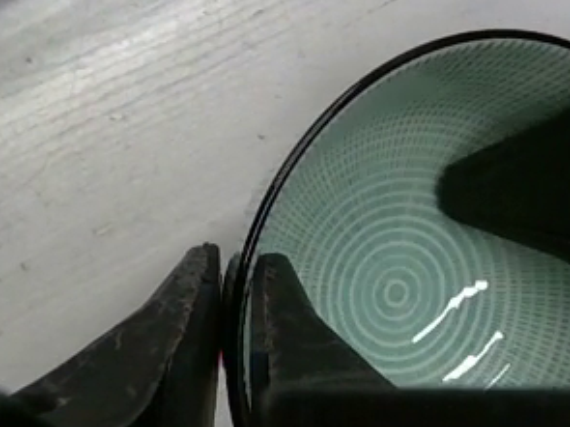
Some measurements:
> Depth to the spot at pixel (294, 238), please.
About 0.170 m from the camera.
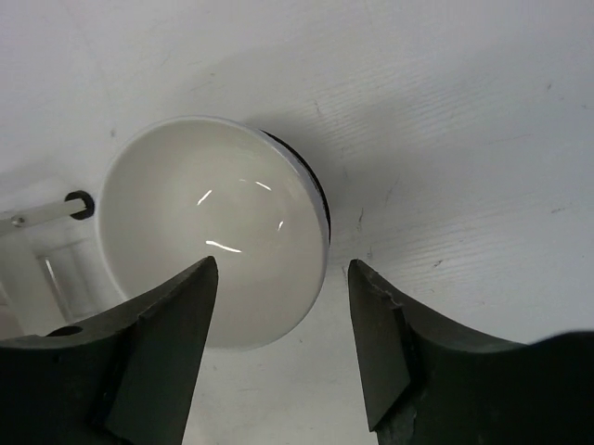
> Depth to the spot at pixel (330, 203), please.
About 0.250 m from the camera.
